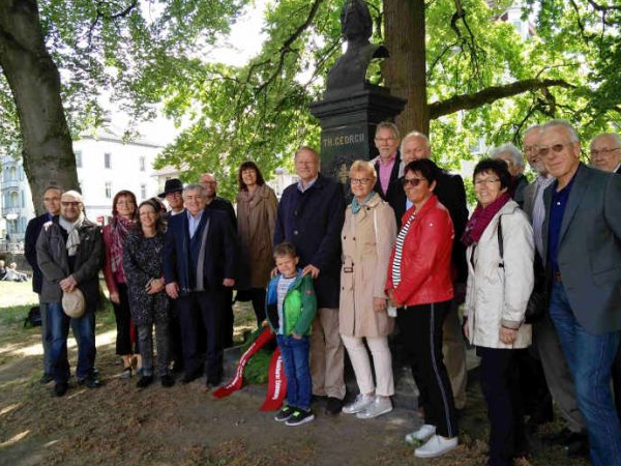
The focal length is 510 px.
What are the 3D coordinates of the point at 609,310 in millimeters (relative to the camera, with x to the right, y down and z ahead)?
(1584, 409, 2671)

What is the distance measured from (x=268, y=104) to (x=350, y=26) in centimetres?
526

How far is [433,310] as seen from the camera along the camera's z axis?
11.3 feet

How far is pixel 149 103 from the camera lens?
12463 mm

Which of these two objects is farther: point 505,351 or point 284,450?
point 284,450

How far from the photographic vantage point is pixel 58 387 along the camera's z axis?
5394 millimetres

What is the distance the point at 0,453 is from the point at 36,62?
6.45 m

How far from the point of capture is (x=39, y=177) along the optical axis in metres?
8.32

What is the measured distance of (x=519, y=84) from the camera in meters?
10.7

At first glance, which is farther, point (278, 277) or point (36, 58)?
point (36, 58)

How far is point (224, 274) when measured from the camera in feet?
17.3

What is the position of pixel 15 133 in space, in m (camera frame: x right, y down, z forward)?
(-7.89, -2.67, 13.60)

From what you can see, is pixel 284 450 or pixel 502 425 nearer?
pixel 502 425

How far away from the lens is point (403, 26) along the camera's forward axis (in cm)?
801

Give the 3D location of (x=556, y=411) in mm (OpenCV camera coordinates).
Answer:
(2015, 1462, 4147)

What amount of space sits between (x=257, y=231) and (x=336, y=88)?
5.95 ft

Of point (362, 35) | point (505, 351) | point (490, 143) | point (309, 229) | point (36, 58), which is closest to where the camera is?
point (505, 351)

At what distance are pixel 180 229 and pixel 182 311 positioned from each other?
0.86m

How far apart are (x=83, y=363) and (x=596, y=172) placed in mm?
5283

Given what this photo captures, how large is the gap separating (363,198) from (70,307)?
332 cm

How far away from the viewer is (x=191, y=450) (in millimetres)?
3841

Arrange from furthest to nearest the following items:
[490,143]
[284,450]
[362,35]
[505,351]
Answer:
[490,143] → [362,35] → [284,450] → [505,351]

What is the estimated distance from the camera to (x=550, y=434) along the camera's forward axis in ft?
12.1
